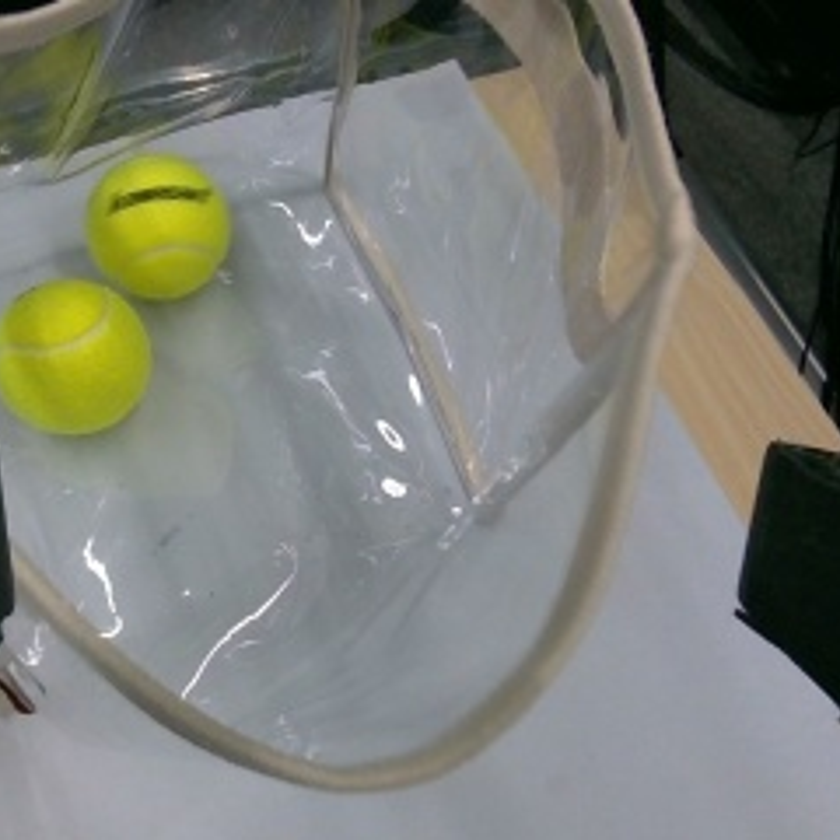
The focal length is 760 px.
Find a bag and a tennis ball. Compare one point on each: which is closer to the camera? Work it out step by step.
Bag: at (313, 551), depth ≈ 34.1 cm
Tennis ball: at (71, 344), depth ≈ 30.4 cm
Compare the depths: 30.4 < 34.1
Closer: tennis ball
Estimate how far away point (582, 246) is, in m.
0.224
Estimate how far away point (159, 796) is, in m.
0.297
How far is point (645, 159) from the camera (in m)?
0.175
